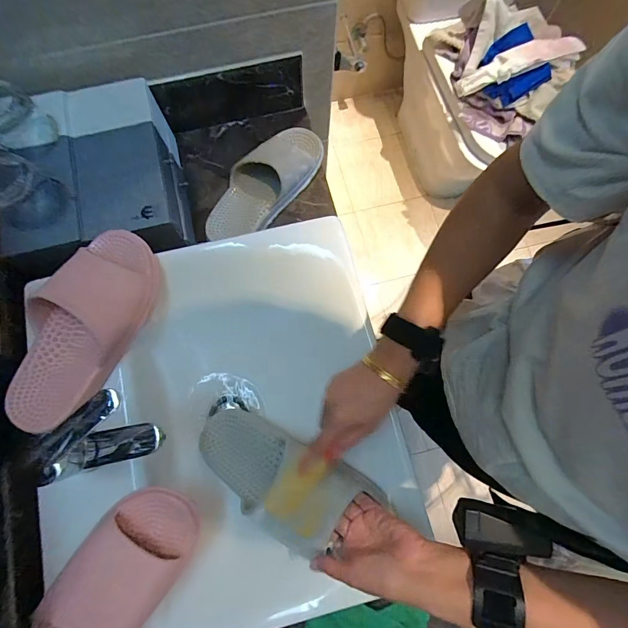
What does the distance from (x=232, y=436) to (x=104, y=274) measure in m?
0.262

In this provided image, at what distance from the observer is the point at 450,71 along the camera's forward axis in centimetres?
101.7

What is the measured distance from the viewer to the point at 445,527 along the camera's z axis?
115.2 cm

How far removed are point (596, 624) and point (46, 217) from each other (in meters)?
0.719

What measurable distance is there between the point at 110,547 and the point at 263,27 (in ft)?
2.336

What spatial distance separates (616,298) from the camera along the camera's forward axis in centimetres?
19.7

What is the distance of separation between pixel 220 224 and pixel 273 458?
0.388m

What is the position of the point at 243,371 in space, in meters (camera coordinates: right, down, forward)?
(-0.101, 0.083, 0.522)

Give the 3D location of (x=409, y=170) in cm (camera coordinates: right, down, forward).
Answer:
(38.6, -58.1, 146.0)

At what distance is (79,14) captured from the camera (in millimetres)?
483

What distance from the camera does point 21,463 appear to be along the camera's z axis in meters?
0.428

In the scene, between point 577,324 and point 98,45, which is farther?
point 98,45

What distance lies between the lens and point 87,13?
0.484 meters

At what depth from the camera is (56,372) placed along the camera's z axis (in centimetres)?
43.4

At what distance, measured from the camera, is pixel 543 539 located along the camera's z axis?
0.293 m

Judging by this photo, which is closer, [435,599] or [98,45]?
[435,599]

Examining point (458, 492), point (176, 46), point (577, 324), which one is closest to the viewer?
point (577, 324)

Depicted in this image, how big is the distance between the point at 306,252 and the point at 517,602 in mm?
428

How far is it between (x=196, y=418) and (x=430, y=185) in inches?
51.75

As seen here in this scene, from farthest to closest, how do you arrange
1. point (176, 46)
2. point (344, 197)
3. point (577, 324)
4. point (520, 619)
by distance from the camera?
1. point (344, 197)
2. point (176, 46)
3. point (520, 619)
4. point (577, 324)

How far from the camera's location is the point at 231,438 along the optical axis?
489 mm

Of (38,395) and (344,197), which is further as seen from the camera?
(344,197)

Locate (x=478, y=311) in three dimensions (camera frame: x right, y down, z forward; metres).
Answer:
(0.182, -0.002, 0.399)
